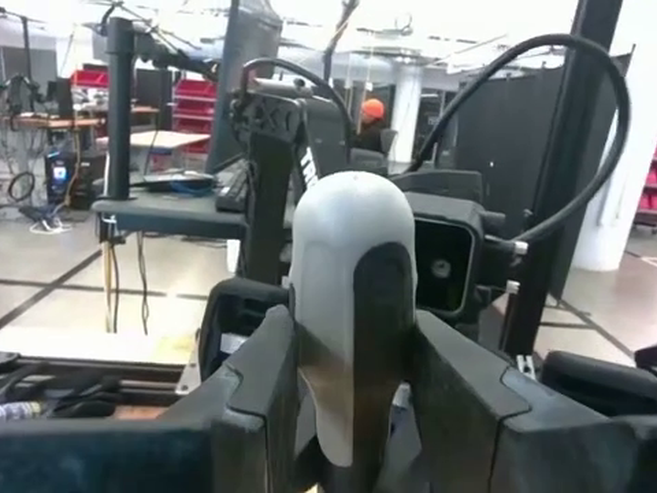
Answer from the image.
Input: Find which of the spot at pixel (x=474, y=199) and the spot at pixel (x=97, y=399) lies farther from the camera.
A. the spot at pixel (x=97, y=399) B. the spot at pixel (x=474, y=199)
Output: A
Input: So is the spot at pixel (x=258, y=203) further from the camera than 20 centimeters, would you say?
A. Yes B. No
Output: A
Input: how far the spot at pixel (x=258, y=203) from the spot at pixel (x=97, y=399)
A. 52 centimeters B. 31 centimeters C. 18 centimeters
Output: B
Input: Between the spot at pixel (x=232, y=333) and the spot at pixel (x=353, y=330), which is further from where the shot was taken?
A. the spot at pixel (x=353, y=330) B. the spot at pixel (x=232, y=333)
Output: B
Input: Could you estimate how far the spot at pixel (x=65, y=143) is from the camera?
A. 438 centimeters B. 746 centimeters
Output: A
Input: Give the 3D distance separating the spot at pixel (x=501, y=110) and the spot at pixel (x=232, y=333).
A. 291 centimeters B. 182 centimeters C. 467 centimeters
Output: C
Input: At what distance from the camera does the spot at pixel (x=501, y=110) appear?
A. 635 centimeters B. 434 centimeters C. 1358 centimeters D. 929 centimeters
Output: B
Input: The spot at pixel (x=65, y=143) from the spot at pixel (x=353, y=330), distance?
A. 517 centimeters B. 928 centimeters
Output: A
